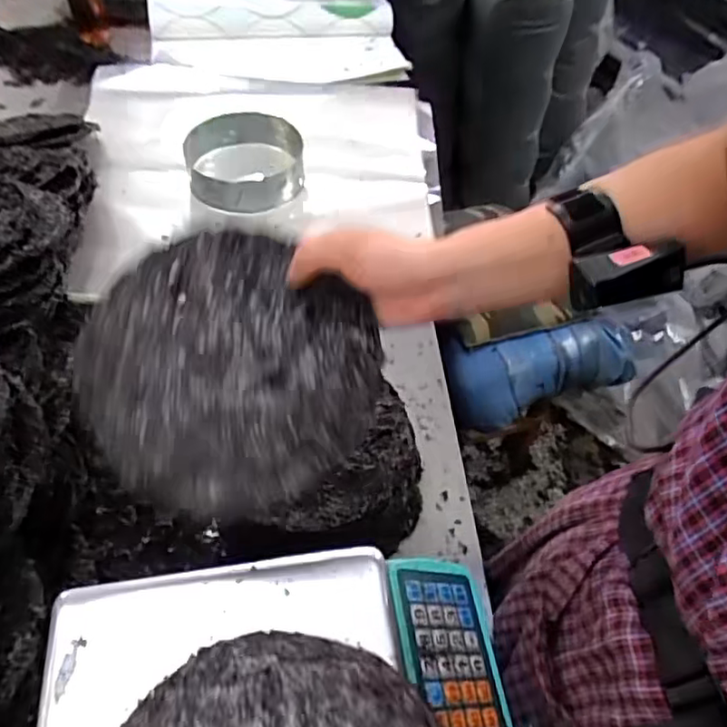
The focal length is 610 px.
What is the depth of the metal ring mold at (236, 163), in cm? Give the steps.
Edge pixels: (185, 163), (303, 163)
Actual size ≈ 18.3 cm
Size in the image = 303 − 185 = 118 px
Depth = focal length × actual size / size in the image = 610 × 18.3 / 118 = 94.6 cm
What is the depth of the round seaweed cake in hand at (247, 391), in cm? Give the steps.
Edge pixels: (73, 372), (381, 372)
Actual size ≈ 21.1 cm
Size in the image = 381 − 73 = 308 px
Depth = focal length × actual size / size in the image = 610 × 21.1 / 308 = 41.8 cm
